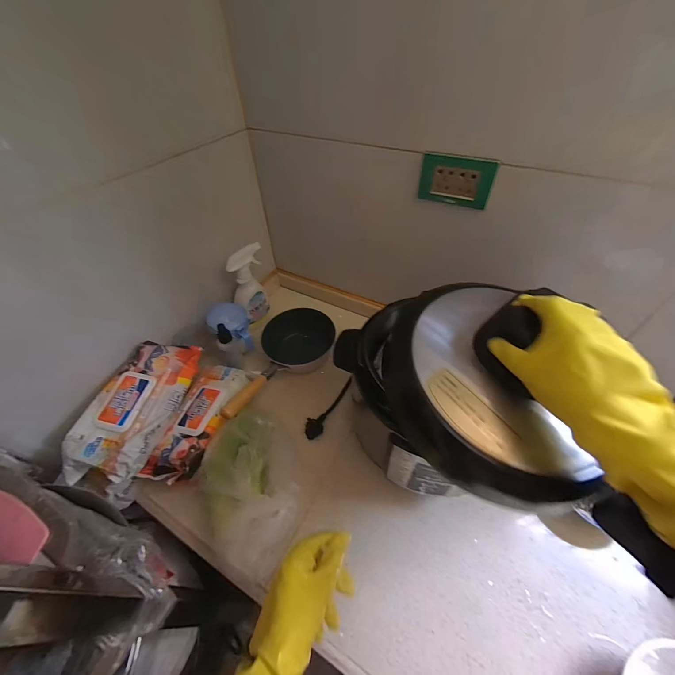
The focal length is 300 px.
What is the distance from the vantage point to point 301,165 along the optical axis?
2.638ft

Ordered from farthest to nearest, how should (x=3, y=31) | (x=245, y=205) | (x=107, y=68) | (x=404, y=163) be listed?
(x=404, y=163) > (x=245, y=205) > (x=107, y=68) > (x=3, y=31)

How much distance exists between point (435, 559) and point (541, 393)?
0.355m

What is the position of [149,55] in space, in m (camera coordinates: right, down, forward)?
(-0.326, -0.489, 0.524)

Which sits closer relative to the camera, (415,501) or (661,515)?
(661,515)

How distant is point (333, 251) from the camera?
2.991ft

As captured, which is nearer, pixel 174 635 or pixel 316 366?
pixel 174 635

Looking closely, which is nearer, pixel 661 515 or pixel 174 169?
pixel 661 515

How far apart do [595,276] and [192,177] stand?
0.883 metres

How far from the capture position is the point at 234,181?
691 millimetres

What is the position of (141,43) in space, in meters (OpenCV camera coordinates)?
(-0.331, -0.496, 0.511)

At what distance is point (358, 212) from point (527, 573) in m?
0.868

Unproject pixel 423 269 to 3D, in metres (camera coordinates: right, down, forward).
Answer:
(0.261, -0.207, 0.915)

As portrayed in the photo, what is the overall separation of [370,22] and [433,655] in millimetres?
1234

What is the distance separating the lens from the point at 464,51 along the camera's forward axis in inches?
30.12

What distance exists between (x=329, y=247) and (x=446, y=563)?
2.561ft

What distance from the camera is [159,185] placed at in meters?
0.570

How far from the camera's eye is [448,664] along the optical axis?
38.6 cm

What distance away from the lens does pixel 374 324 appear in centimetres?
46.5

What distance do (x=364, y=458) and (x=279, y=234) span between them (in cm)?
62.9

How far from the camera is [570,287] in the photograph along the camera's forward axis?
27.52 inches

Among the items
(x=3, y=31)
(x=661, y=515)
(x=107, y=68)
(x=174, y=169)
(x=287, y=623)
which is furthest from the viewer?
(x=174, y=169)

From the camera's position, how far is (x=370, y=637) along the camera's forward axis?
406 mm
